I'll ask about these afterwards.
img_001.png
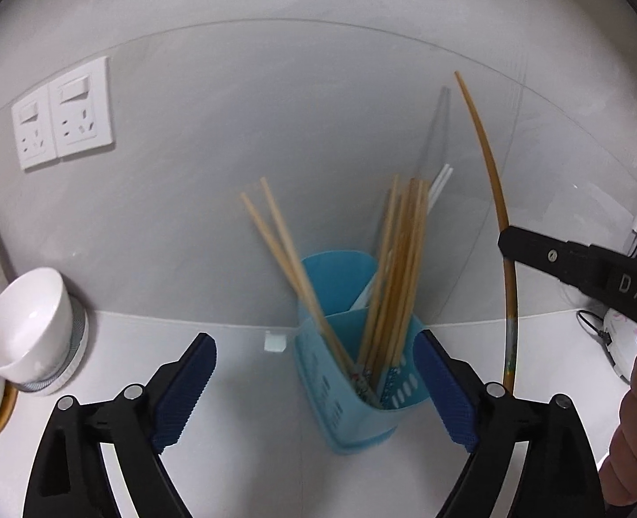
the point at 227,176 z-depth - 21.7 cm
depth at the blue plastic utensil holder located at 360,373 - 21.3 cm
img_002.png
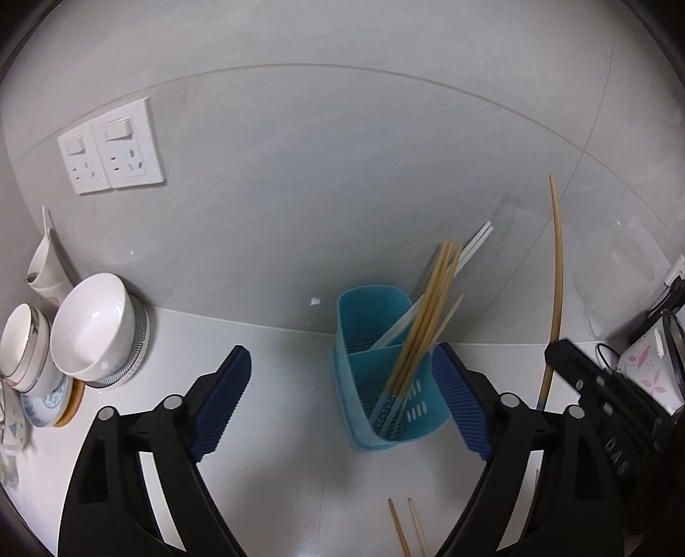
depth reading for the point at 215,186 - 20.5 cm
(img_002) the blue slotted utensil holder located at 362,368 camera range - 25.6 cm
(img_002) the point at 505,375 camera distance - 34.9 cm
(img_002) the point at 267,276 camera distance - 29.2 cm
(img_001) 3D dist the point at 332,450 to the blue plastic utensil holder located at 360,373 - 9.6 cm
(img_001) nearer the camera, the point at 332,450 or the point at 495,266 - The point at 332,450
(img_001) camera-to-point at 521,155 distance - 21.2 cm
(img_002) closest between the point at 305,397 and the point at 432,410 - The point at 432,410
